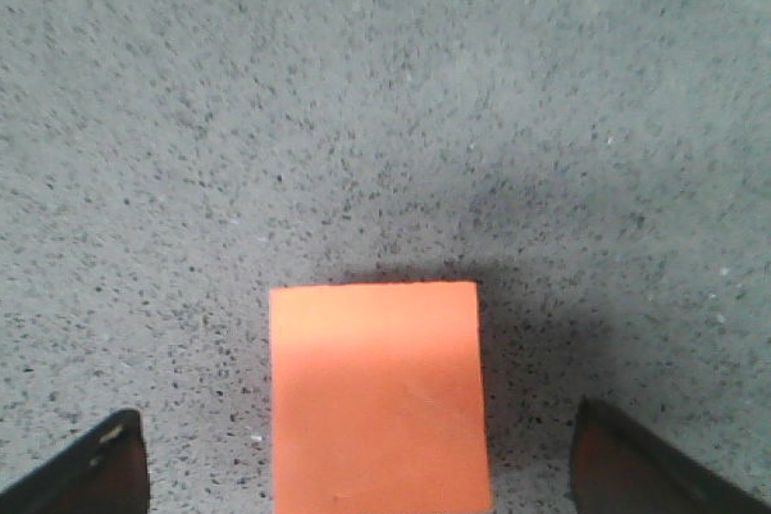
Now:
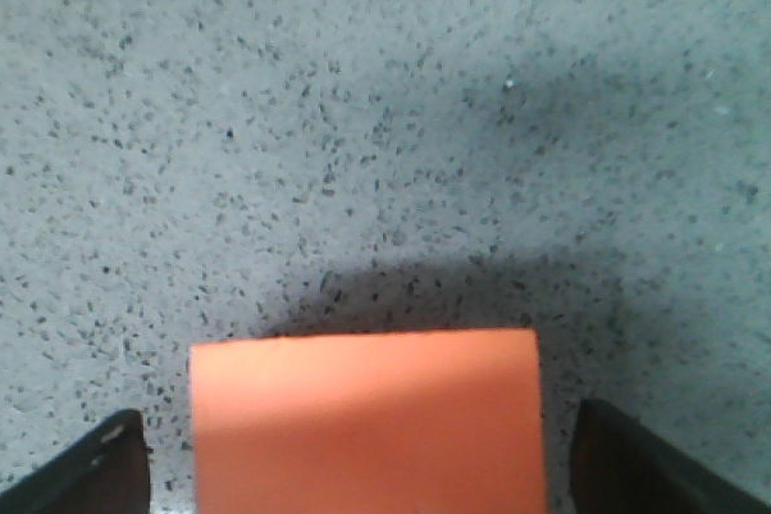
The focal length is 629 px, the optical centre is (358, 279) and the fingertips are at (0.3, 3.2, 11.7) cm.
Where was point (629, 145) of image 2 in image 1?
[554, 188]
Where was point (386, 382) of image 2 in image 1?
[386, 312]
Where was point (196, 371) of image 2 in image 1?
[273, 305]
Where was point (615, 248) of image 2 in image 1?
[545, 256]
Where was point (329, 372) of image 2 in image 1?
[353, 306]
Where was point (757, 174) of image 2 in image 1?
[643, 208]
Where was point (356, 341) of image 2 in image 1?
[369, 288]
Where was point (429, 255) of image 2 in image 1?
[416, 261]
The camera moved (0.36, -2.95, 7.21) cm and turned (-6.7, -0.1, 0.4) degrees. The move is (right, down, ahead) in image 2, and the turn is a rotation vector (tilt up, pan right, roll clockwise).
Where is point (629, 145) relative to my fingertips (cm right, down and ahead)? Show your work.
Match in image 1: (554, 188)
Lens distortion: small
With the camera's turn undone = (554, 188) rotated by (6.7, 0.1, -0.4) degrees = (559, 110)
Disparity in x = 559 - 629 = -70 px
Pixels from centre = 559 - 358 = 201 px
Depth = (focal length · move right - pixels from centre · move ahead) / disparity = (629 · 0.36 - 201 · 7.21) / (-70) = (226.44 - 1449.21) / (-70) = -1222.77 / (-70) = 17.5 cm
Right of the camera = (x - centre x) · depth / focal length = (629 - 358) · 17.5 / 629 = 7.5 cm
Down from the camera = (y - centre y) · depth / focal length = (145 - 279) · 17.5 / 629 = -3.7 cm
Offset = (right, down, depth) - fingertips = (7.5, -3.7, 17.5) - (0.3, 3.2, 11.7) = (7.2, -6.9, 5.8) cm
If I closed now, would that point be between the fingertips? no
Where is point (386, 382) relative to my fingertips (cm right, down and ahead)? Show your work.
Match in image 1: (386, 312)
Lens distortion: small
With the camera's turn undone = (386, 312) rotated by (6.7, 0.1, -0.4) degrees = (387, 238)
Disparity in y = 238 - 382 = -144 px
Pixels from centre = 238 - 279 = -41 px
Depth = (focal length · move down - pixels from centre · move ahead) / disparity = (629 · (-2.95) - (-41) · 7.21) / (-144) = (-1855.55 - (-295.61)) / (-144) = -1559.94 / (-144) = 10.8 cm
Right of the camera = (x - centre x) · depth / focal length = (386 - 358) · 10.8 / 629 = 0.5 cm
Down from the camera = (y - centre y) · depth / focal length = (382 - 279) · 10.8 / 629 = 1.8 cm
Offset = (right, down, depth) - fingertips = (0.5, 1.8, 10.8) - (0.3, 3.2, 11.7) = (0.2, -1.4, -0.9) cm
If I closed now, would that point be between the fingertips? maybe
